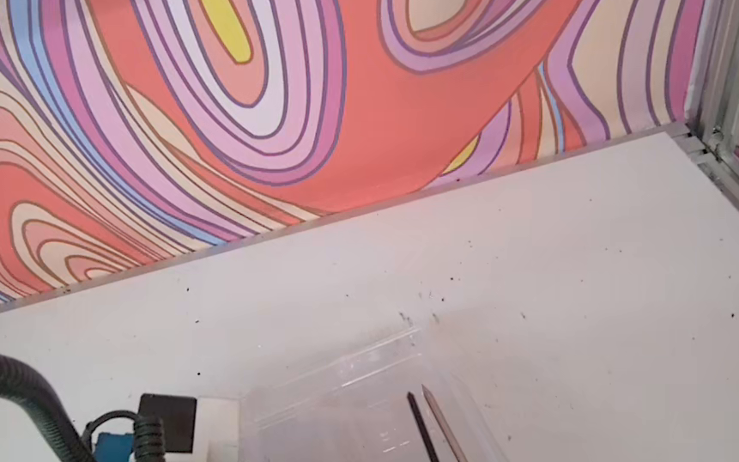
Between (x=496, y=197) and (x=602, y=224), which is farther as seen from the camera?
(x=496, y=197)

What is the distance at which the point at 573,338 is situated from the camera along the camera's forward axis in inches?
19.13

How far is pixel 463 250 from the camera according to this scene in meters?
0.582

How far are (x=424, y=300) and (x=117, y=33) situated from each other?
379mm

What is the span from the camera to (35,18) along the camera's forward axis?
0.536m

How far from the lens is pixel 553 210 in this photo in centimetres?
59.8

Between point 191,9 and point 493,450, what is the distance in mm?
451

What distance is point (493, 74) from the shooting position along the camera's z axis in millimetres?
626

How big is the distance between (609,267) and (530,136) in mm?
192

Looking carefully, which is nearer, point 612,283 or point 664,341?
point 664,341

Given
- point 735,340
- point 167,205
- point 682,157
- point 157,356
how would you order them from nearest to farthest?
point 735,340, point 157,356, point 682,157, point 167,205

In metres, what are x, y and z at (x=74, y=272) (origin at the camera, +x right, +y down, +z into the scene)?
(-0.376, 0.050, 0.693)

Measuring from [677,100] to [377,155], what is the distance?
0.323 meters

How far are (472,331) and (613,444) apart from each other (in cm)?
13.9

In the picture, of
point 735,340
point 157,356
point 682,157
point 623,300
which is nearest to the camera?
point 735,340

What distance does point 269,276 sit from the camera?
2.014ft

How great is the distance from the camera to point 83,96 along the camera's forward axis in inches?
22.85

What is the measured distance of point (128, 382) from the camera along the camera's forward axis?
21.34 inches

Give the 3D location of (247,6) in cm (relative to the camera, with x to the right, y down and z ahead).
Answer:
(-11.8, -19.5, 55.6)

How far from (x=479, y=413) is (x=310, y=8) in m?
0.378

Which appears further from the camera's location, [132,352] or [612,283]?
[132,352]

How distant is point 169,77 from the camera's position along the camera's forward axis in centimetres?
58.3

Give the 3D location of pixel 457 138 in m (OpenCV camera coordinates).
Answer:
(0.093, -0.091, 0.662)
